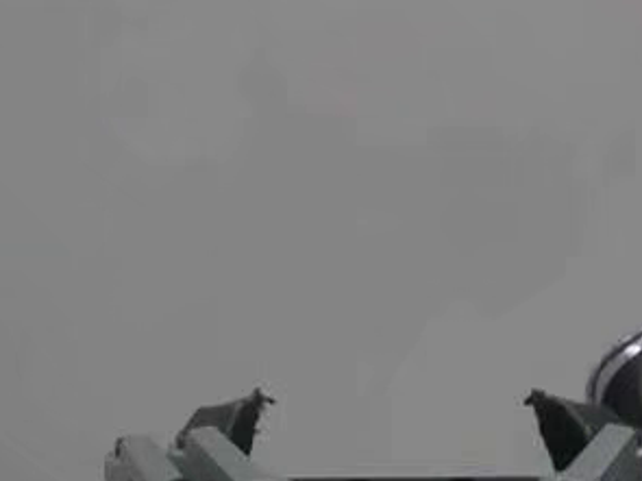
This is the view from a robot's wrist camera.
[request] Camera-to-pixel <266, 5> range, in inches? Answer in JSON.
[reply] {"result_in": 23}
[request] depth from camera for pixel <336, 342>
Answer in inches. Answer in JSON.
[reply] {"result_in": 24}
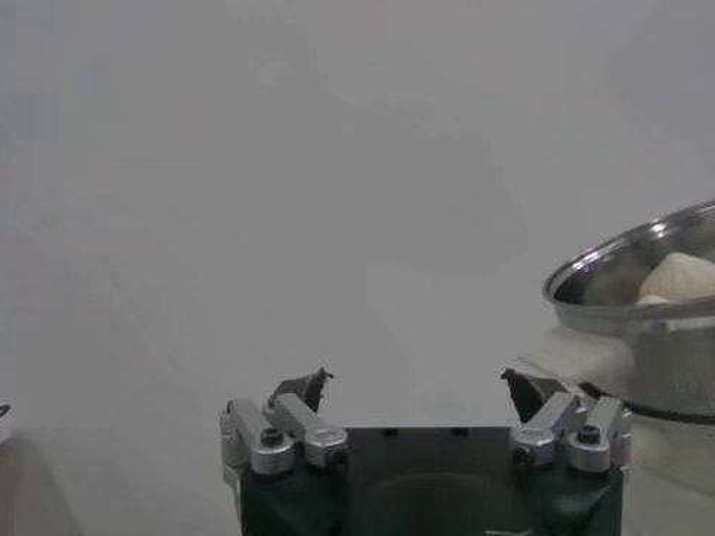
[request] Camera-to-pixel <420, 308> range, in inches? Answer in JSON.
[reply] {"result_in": 24}
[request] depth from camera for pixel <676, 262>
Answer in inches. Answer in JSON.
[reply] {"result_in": 15}
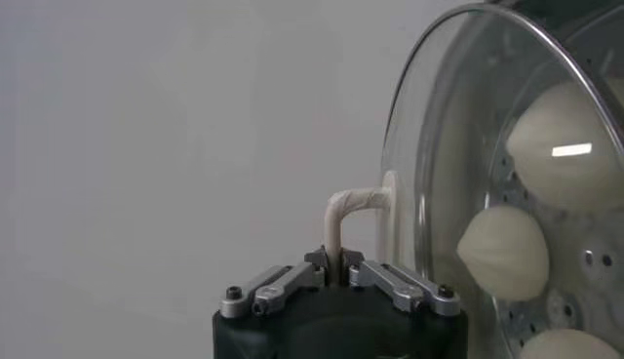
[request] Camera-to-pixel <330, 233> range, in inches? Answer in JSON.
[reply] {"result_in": 8}
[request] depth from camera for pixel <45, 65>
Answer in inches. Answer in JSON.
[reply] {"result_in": 19}
